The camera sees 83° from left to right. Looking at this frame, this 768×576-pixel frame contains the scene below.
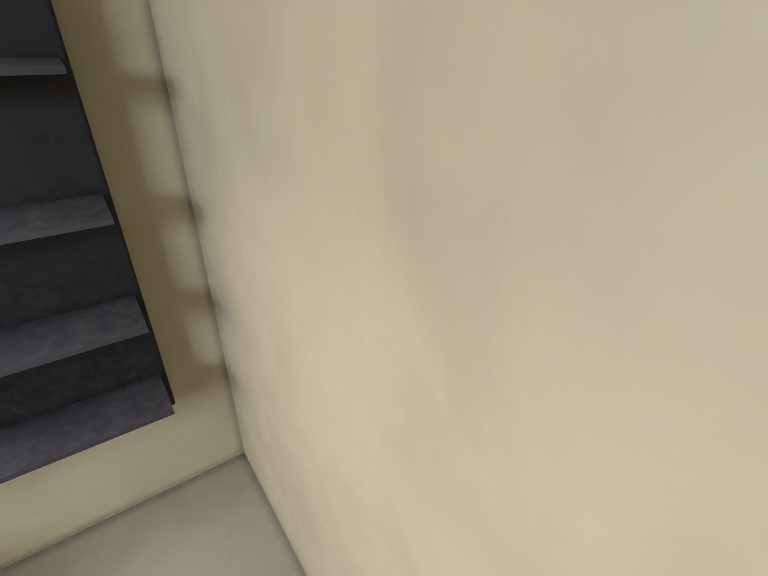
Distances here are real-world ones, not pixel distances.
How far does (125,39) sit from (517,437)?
4.398 ft

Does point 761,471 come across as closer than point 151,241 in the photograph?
Yes

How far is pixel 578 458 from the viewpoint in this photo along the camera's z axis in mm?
369

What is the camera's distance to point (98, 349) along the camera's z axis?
1.336 m

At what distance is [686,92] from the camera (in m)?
0.233

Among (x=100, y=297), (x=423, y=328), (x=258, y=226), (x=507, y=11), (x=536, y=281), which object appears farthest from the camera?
(x=100, y=297)

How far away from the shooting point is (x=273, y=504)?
5.888 feet

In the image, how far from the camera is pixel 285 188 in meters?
0.732

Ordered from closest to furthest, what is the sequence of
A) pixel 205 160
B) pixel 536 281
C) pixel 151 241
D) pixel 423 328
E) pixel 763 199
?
pixel 763 199 → pixel 536 281 → pixel 423 328 → pixel 205 160 → pixel 151 241

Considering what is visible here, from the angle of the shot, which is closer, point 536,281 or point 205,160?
point 536,281

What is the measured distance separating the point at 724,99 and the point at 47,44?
1.272 metres

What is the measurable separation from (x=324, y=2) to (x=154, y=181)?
1.055m

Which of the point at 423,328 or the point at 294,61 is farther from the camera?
the point at 294,61

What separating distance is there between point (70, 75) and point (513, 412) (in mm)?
1214

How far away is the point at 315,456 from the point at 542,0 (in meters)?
1.009

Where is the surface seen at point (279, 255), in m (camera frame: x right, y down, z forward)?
(-0.205, -0.064, 0.853)

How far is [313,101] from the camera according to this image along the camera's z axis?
22.42 inches

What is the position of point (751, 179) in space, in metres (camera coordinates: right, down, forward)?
(0.187, -0.055, 0.221)

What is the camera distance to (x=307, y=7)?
51.7cm

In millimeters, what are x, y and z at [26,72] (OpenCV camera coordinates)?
(-680, -410, 827)

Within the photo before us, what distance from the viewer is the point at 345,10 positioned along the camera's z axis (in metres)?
0.458

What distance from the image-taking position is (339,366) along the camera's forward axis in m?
0.758

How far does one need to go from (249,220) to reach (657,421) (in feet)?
2.773
